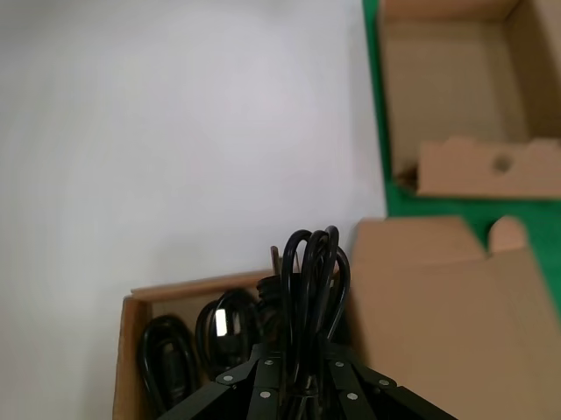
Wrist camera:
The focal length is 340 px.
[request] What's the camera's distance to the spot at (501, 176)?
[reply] About 346mm
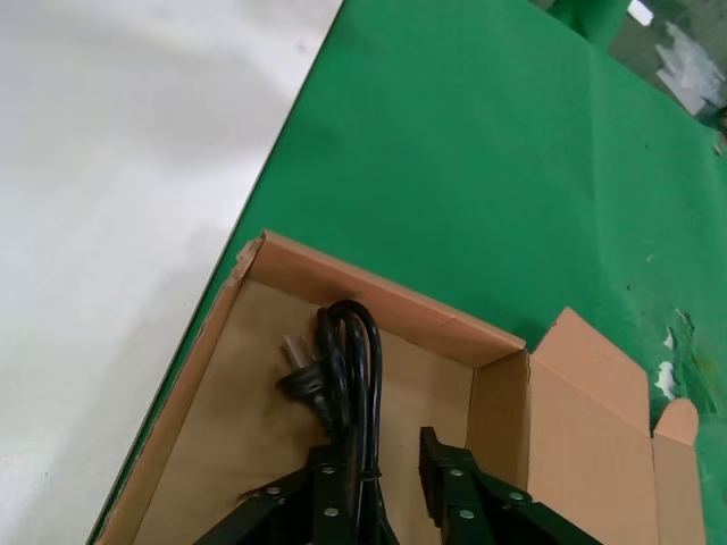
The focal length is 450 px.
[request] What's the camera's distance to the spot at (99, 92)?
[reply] About 272mm
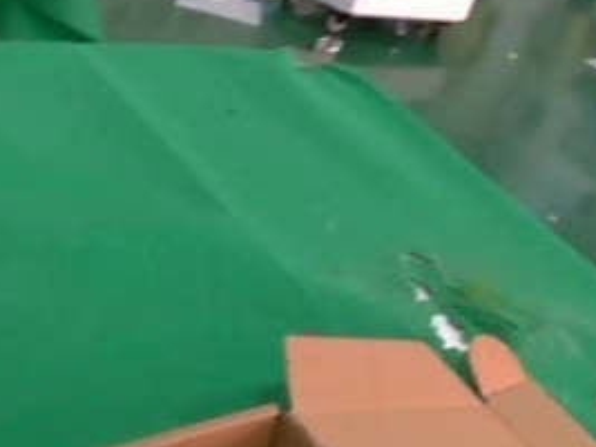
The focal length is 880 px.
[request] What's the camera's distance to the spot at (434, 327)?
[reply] About 593mm
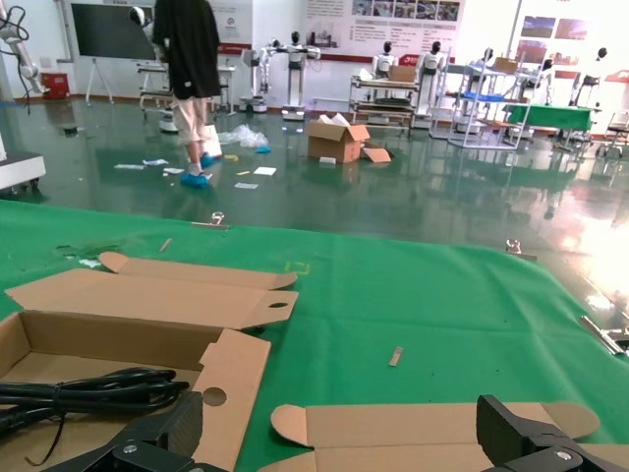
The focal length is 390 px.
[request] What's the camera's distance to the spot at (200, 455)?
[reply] About 265mm
